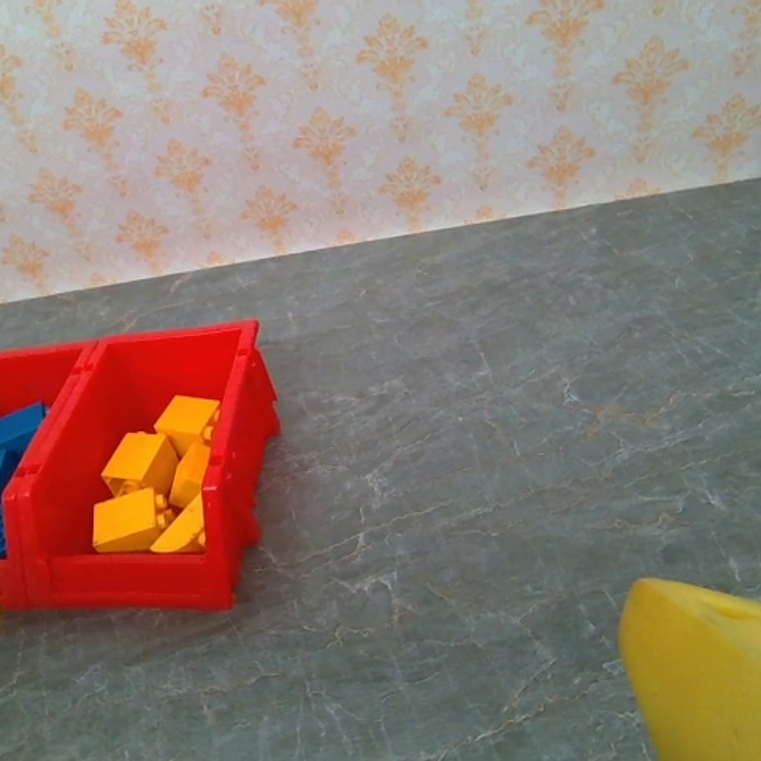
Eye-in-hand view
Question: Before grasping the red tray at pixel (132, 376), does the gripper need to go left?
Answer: yep

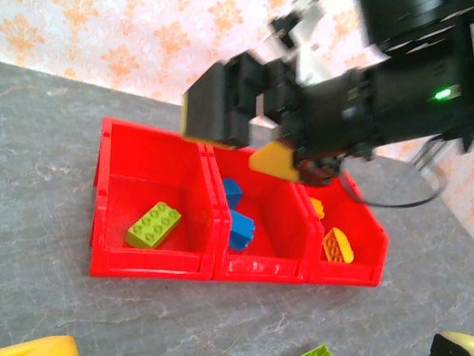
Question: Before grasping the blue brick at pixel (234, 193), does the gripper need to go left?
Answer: yep

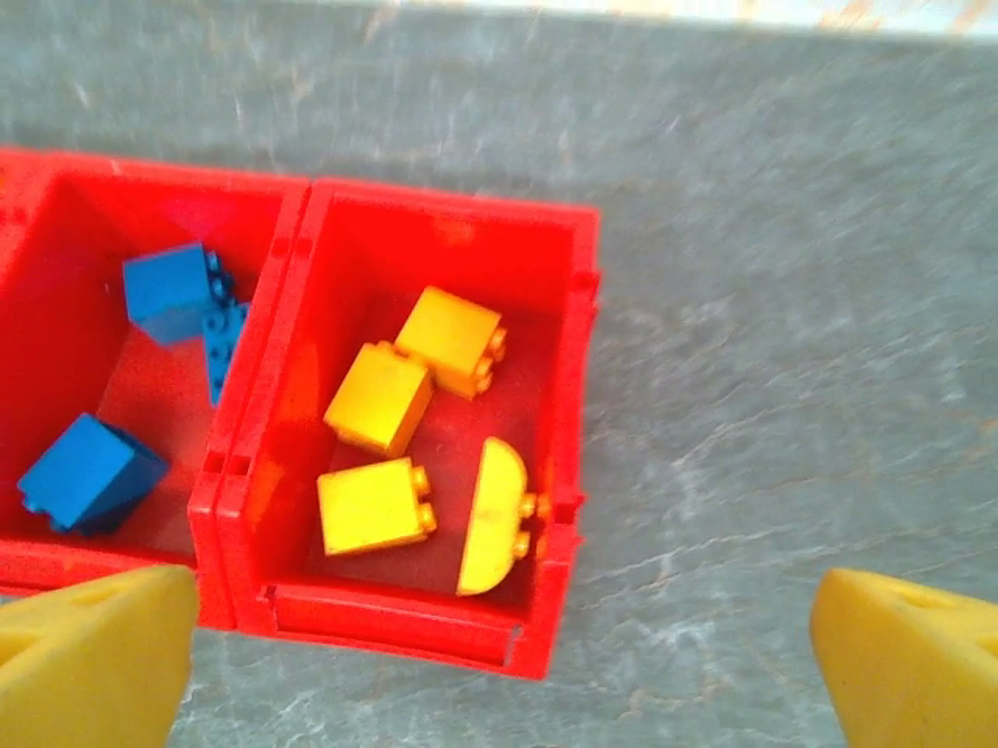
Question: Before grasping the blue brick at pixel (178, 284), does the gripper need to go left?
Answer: yep

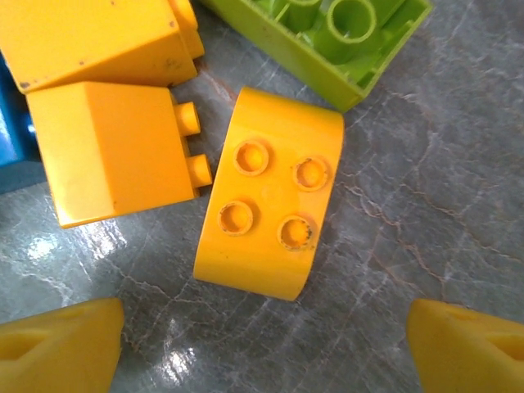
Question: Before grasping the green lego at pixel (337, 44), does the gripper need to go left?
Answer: nope

